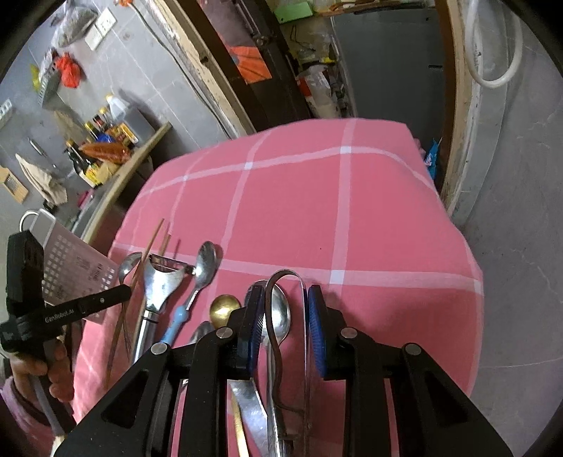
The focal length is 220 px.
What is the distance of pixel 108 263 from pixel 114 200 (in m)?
0.334

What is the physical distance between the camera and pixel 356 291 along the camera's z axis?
0.123m

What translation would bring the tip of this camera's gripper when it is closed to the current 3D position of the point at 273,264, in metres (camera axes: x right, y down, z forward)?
(-0.008, -0.017, 0.028)

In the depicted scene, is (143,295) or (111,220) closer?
(143,295)

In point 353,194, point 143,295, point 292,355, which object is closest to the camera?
point 292,355

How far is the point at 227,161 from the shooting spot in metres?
0.234

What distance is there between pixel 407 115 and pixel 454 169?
35.6 cm

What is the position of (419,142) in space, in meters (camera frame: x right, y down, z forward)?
(0.666, -0.459, 0.825)

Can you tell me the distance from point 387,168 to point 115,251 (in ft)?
1.328

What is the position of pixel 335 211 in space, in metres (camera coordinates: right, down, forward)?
(0.038, -0.018, 0.152)

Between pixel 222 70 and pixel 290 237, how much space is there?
62.0 cm

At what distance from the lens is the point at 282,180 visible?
0.186 meters

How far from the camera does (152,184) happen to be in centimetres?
33.1

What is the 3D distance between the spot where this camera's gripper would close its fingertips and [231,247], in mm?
75

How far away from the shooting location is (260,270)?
0.160 meters

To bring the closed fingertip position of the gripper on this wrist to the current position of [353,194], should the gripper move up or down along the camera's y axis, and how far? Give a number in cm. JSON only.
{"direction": "up", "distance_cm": 6.8}

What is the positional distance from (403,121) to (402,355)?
103.0 cm

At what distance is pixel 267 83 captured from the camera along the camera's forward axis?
3.645 feet

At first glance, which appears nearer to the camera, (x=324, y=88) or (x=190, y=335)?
(x=190, y=335)

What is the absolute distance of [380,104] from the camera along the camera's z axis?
727mm

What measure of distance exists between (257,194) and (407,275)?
140 millimetres

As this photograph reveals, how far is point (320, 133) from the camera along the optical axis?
19.9 cm

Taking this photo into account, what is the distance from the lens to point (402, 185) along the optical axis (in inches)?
5.39

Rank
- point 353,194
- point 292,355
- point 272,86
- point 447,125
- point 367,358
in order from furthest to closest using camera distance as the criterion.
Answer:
1. point 272,86
2. point 447,125
3. point 353,194
4. point 292,355
5. point 367,358

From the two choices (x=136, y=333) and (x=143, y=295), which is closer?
(x=136, y=333)

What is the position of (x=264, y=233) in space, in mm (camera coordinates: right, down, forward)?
(-15, -3, 172)

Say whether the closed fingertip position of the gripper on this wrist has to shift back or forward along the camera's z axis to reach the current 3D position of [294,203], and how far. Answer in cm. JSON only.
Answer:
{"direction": "forward", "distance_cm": 4.1}
